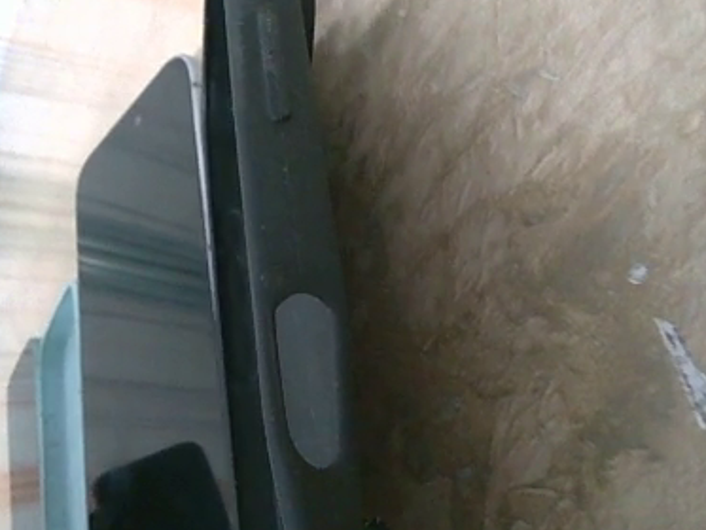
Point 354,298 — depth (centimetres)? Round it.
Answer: 13 cm.
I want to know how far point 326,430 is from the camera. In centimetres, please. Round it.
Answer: That's 7 cm.
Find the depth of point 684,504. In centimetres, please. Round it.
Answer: Looks like 8 cm.
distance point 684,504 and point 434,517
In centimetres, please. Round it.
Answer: It comes to 4 cm.
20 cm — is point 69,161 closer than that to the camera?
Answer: no
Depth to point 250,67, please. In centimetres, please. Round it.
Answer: Estimated at 8 cm.
